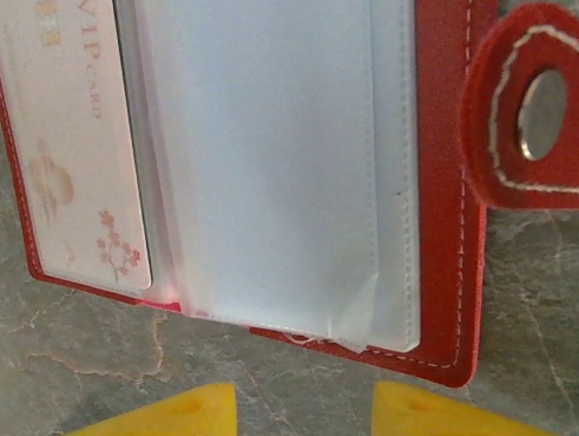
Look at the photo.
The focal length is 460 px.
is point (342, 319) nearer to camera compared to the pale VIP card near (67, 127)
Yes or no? yes
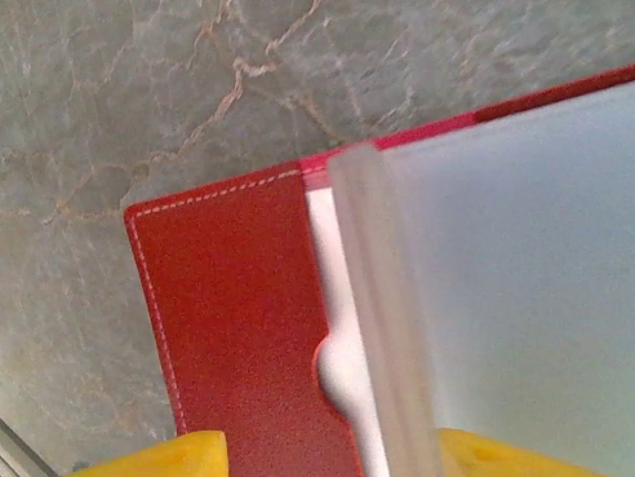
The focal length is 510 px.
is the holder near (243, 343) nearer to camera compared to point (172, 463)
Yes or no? no
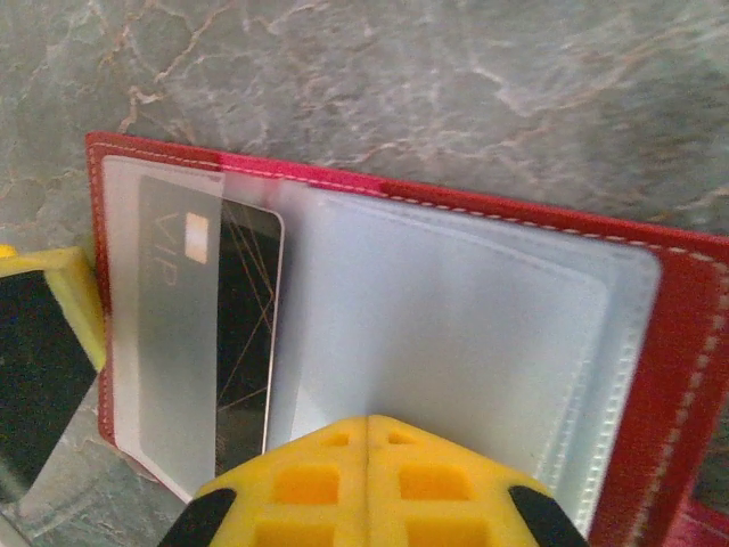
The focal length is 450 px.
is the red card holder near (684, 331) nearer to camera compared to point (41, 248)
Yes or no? yes
